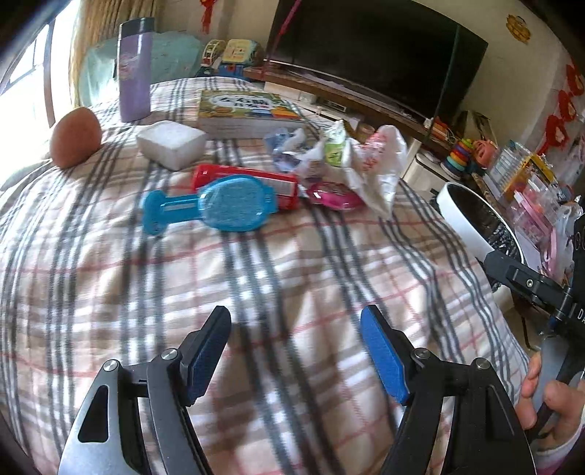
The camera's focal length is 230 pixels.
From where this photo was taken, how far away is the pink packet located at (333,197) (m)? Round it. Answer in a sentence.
From the viewpoint of this photo, the pink packet located at (333,197) is 0.20 metres away.
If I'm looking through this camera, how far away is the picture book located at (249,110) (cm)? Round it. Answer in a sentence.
The picture book located at (249,110) is at a depth of 29 centimetres.
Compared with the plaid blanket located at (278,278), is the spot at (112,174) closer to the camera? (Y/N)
N.
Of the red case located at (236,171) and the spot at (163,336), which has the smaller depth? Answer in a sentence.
Looking at the red case located at (236,171) and the spot at (163,336), what sits nearer the lens is the spot at (163,336).
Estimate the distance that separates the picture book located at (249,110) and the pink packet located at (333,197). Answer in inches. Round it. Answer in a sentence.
Taking depth into account, the picture book located at (249,110) and the pink packet located at (333,197) are 8 inches apart.
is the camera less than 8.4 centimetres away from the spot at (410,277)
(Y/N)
N.
